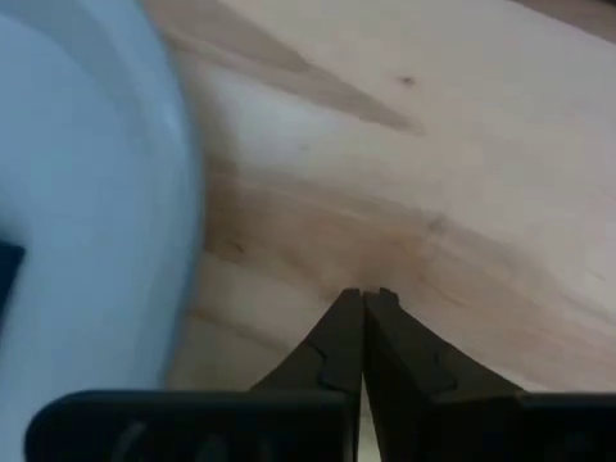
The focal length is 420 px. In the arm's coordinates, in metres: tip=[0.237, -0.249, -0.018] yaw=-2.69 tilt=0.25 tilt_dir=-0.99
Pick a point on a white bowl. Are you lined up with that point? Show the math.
White bowl: pixel (54, 159)
Spot straight below the gripper: (359, 303)
Error right in the image ≈ -0.074 m
Error up in the image ≈ 0.037 m
Image right, in the arm's axes = (cos(yaw), sin(yaw)) = (cos(-2.69), sin(-2.69)) = (-0.900, -0.436)
Image up, in the arm's axes = (-sin(yaw), cos(yaw)) = (0.436, -0.900)
Move = error right × image right + error up × image up = -0.074 × (-0.900, -0.436) + 0.037 × (0.436, -0.900) = (0.083, -0.001) m
Target = tip + move = (0.237, -0.249) + (0.083, -0.001) = (0.320, -0.250) m
Distance to move = √(0.083² + (-0.001)²) = 0.083 m
Lined up (within 0.02 m)? 0.083 ≥ 0.02, so no
